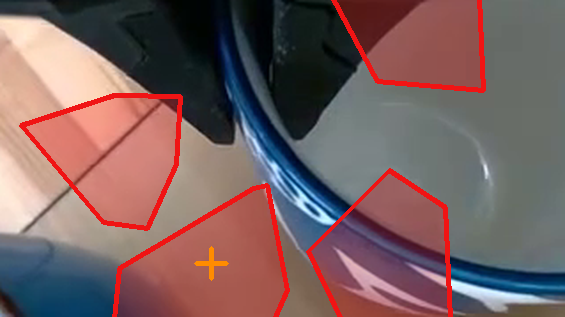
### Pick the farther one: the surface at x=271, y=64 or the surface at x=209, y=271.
the surface at x=209, y=271

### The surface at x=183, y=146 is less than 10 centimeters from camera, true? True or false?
false

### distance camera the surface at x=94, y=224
20.7 centimeters

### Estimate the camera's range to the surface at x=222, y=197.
20.1 centimeters

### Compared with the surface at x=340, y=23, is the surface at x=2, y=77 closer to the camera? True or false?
false

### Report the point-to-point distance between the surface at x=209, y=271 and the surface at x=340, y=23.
14.7 centimeters

